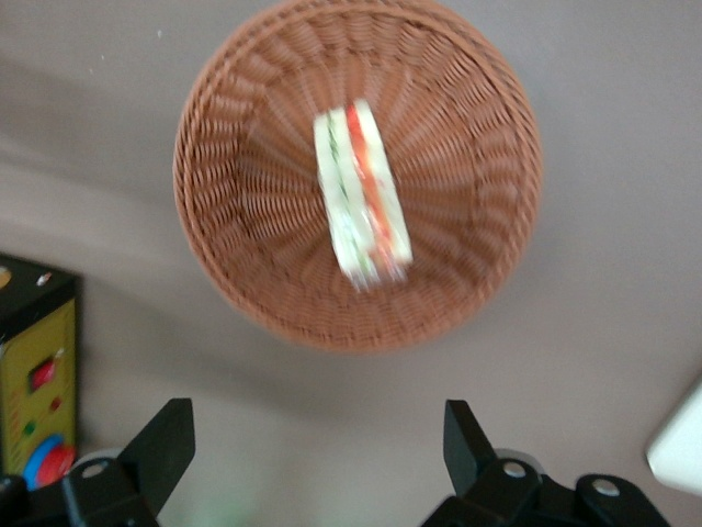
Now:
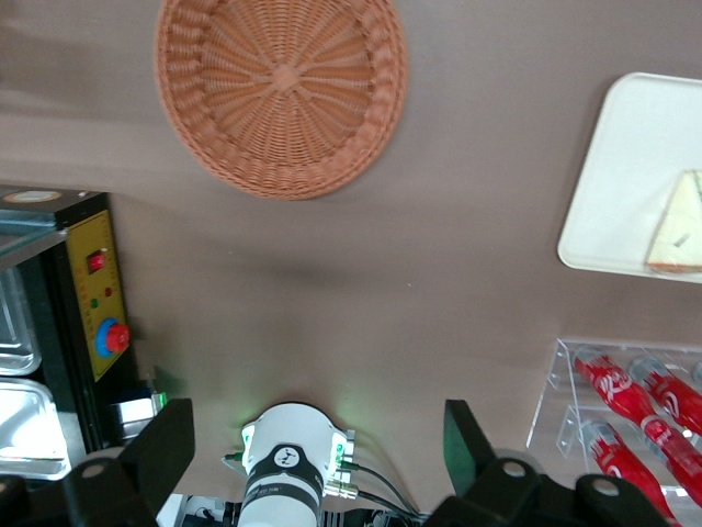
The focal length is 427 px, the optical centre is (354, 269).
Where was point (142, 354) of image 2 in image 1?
hidden
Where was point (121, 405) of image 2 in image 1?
out of view
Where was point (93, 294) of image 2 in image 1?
[31, 417]
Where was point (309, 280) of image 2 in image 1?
[324, 426]
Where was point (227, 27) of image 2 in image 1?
[289, 107]
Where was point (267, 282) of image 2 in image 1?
[268, 417]
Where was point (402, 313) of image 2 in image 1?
[431, 483]
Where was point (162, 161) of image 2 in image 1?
[162, 252]
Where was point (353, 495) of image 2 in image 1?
out of view
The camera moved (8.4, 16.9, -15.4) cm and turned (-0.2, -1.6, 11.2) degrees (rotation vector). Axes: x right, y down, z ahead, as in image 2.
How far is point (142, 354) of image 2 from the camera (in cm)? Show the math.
Same point in image 1: hidden, so can't triangulate
Estimated depth ≈ 72.0 cm
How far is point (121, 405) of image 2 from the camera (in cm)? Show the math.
Same point in image 1: out of view, so can't triangulate
Estimated depth ≈ 66.2 cm
